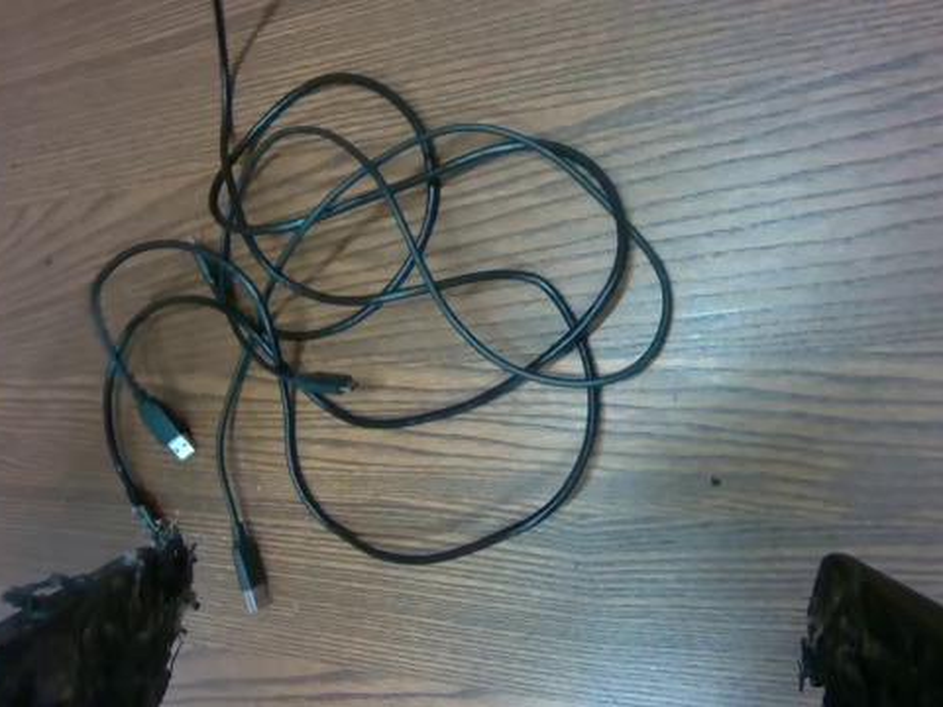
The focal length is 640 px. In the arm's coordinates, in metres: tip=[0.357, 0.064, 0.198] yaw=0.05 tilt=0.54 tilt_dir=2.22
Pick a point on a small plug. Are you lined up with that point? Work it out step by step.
Small plug: pixel (162, 421)
Going straight down, the gripper lands at: (651, 431)
Gap right in the image ~ -0.283 m
Gap up in the image ~ -0.006 m
Image right, in the arm's axes = (cos(yaw), sin(yaw)) = (cos(0.05), sin(0.05)) = (0.999, 0.050)
Image up, in the arm's axes = (-sin(yaw), cos(yaw)) = (-0.050, 0.999)
Move = gap right * image right + gap up * image up = -0.283 * (0.999, 0.050) + (-0.006) * (-0.050, 0.999) = (-0.282, -0.020) m
New position = tip + move = (0.357, 0.064) + (-0.282, -0.020) = (0.075, 0.044) m
Length of the move = sqrt((-0.282)**2 + (-0.020)**2) = 0.283 m
Lined up (within 0.02 m)? 0.283 >= 0.02, so no
